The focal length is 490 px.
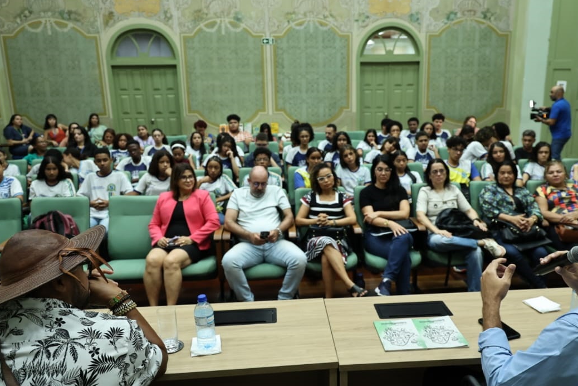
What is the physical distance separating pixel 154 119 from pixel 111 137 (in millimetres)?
1864

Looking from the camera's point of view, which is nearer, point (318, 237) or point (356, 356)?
point (356, 356)

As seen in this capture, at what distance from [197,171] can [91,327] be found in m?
3.91

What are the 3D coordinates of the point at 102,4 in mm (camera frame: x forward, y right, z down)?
(8814, -3307, -3343)

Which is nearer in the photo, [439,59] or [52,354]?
[52,354]

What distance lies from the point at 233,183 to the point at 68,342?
11.9ft

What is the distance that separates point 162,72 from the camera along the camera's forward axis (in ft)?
30.5

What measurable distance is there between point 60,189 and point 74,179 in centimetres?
34

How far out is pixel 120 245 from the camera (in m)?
3.70

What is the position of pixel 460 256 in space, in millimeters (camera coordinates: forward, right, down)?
(3612, 1291, 479)

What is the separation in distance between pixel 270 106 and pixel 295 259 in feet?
21.0

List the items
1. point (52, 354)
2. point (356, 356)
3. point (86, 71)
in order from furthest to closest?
point (86, 71) → point (356, 356) → point (52, 354)

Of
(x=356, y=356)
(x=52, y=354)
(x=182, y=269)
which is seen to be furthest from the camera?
(x=182, y=269)

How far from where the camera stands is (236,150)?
6085mm

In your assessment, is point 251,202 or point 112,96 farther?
point 112,96

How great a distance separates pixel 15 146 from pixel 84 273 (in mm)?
7824

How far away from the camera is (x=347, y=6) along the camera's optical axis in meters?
9.08

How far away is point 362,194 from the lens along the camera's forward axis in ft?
13.0

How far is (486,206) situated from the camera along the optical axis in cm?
391

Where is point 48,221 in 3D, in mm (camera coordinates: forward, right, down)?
(3709, -1791, 210)

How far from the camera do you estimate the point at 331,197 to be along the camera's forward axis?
3.91 m

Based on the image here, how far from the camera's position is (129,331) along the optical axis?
1481 millimetres

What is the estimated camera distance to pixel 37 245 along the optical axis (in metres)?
1.46
